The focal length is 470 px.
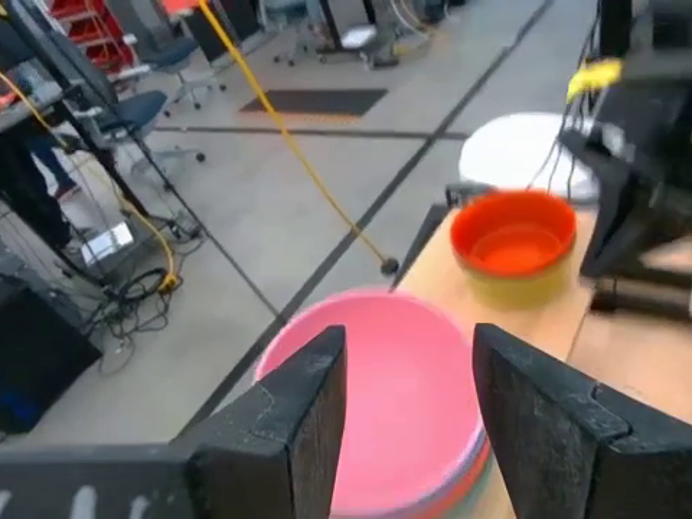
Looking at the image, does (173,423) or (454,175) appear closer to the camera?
(173,423)

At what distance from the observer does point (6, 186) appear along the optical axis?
7.556 ft

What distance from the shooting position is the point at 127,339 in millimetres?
2317

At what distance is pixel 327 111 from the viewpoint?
3.569m

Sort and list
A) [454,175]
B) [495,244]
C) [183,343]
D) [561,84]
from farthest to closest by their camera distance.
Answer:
[561,84]
[454,175]
[183,343]
[495,244]

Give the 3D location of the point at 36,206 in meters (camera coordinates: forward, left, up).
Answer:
(2.413, 1.539, 0.263)

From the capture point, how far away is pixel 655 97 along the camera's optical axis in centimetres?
26.4

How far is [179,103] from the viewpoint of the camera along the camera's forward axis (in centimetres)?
502.2

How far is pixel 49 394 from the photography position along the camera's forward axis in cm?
212.1

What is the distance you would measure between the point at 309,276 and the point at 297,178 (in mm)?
982

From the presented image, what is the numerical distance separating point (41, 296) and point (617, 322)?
2.194 metres

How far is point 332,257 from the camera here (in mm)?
2242

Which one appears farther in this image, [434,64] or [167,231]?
[434,64]

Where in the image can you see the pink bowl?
[372, 397]

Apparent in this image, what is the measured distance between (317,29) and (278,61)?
22.09 inches

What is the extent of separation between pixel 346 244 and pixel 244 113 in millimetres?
2384

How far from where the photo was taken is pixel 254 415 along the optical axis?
0.063 metres

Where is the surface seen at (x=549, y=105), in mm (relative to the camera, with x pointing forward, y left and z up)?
(2586, -1164, 876)

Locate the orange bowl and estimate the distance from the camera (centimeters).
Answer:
(513, 235), 47.6 centimeters
